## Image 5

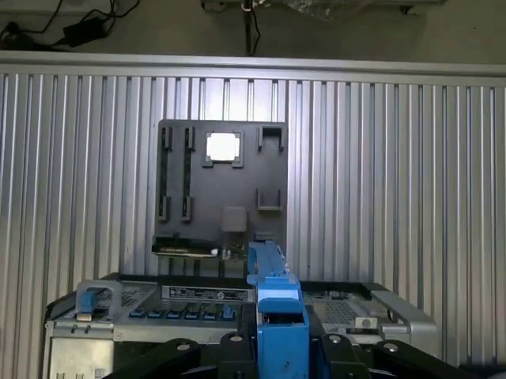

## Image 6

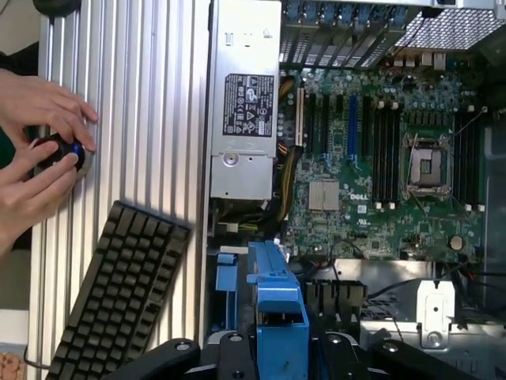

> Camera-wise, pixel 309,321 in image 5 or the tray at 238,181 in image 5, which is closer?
pixel 309,321 in image 5
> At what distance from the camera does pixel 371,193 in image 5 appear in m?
0.499
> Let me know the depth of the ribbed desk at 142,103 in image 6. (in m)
0.485
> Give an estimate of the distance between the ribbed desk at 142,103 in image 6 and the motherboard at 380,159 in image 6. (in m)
0.375
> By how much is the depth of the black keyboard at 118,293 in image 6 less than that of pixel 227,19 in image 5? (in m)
0.900
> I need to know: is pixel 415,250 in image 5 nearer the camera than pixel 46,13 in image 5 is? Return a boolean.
True
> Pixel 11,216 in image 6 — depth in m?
0.410
